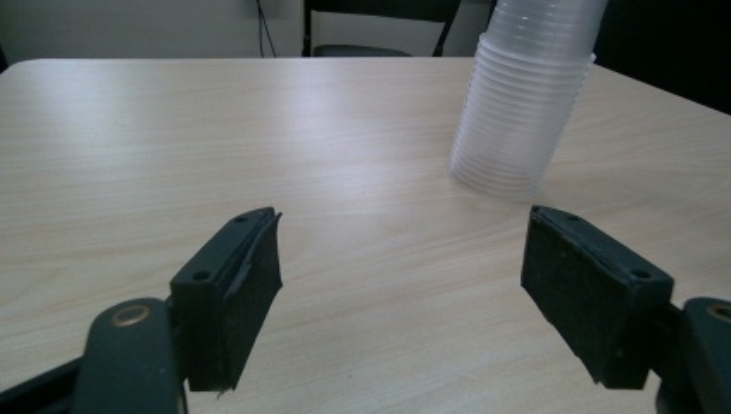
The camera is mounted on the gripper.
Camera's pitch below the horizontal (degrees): 37
